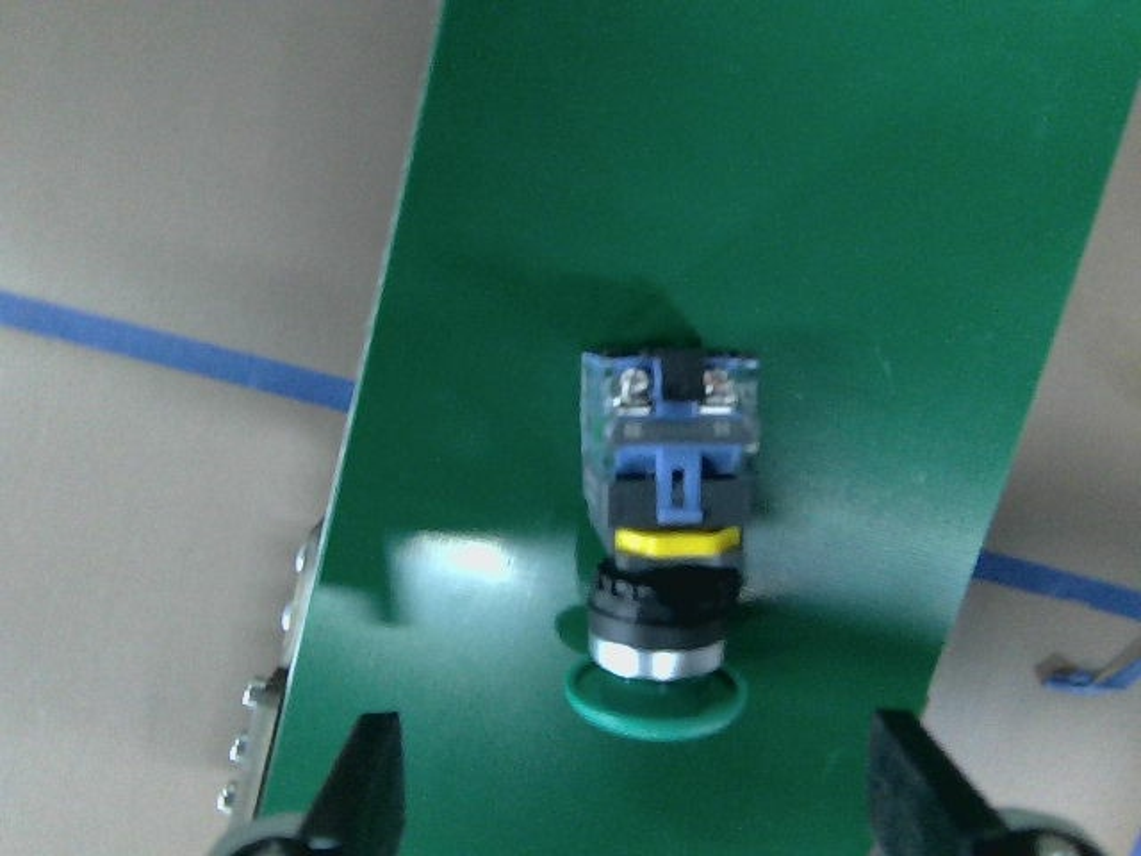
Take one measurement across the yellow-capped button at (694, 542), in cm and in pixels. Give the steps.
Real span ≈ 2.7 cm
Edges: (615, 544), (740, 542)
Apparent span = √((740 - 615)² + (544 - 542)²) = 125 px
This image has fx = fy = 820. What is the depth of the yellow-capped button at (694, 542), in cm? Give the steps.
Distance from the camera = focal length · real span / apparent span = 820 · 2.7 / 125 = 17.7 cm
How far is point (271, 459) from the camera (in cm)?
25.3
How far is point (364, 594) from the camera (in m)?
0.19
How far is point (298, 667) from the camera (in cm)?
19.0
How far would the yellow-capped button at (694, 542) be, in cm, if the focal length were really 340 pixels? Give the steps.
Distance from the camera = focal length · real span / apparent span = 340 · 2.7 / 125 = 7.3 cm
